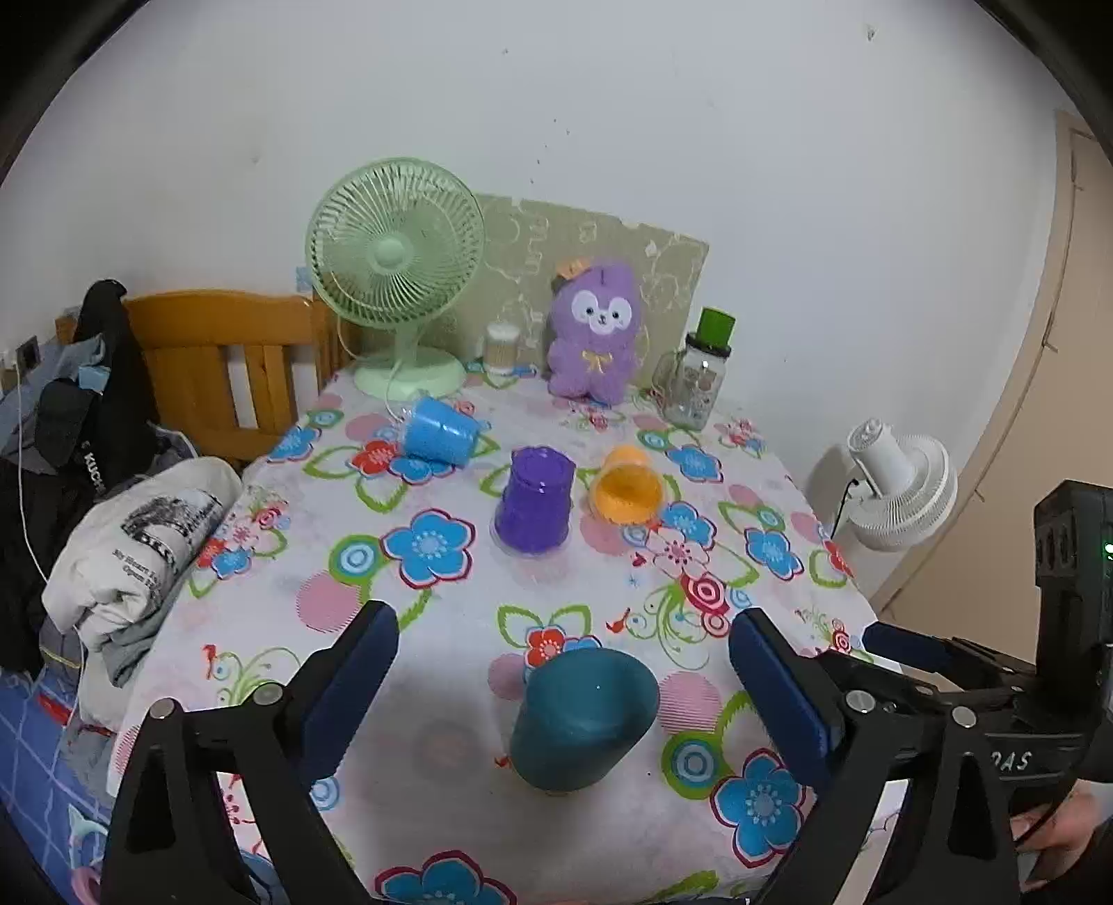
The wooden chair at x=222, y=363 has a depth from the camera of 62.8 cm.
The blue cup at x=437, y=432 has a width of 7.7 cm.
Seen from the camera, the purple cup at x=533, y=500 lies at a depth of 35.0 cm.
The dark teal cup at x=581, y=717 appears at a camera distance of 16.5 cm.
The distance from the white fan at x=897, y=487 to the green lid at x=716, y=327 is 53.2 cm.
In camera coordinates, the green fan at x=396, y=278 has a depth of 42.3 cm.
